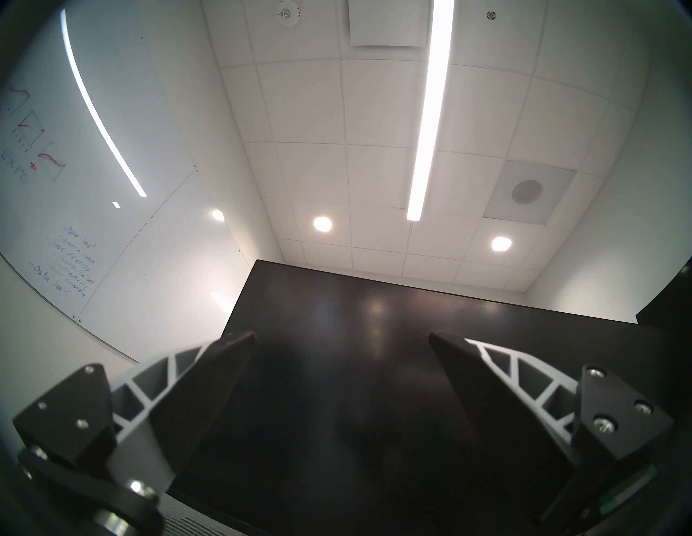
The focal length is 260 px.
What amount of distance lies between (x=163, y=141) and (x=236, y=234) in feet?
3.330

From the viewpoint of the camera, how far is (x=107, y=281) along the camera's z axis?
1.163 meters

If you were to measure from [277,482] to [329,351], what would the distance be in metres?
0.163

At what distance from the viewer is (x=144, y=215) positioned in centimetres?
134.7

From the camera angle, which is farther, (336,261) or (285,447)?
(336,261)

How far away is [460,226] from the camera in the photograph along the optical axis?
241.0 centimetres

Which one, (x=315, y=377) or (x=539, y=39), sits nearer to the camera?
(x=315, y=377)

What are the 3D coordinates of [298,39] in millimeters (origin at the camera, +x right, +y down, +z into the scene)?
(-293, -1444, 1471)

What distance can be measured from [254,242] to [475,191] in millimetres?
2092

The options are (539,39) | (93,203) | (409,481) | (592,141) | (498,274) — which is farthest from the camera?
(498,274)

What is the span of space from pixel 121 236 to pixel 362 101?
1701mm

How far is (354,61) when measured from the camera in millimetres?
1530

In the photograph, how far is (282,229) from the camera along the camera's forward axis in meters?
2.988

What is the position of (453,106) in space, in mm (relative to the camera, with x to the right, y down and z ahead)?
(727, -1061, 1621)

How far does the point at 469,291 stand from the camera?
3.030 m

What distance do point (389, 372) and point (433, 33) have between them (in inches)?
67.99

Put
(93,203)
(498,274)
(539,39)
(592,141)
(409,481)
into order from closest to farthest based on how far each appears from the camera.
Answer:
(409,481)
(93,203)
(539,39)
(592,141)
(498,274)

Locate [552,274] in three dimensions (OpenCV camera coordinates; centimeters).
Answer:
(208.3, 8.5, 239.6)

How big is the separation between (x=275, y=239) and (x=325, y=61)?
77.45 inches

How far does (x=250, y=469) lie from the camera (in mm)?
271

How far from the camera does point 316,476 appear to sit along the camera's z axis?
0.269 m

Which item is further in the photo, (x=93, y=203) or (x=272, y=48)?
(x=272, y=48)

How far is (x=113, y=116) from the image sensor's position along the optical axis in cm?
102.4
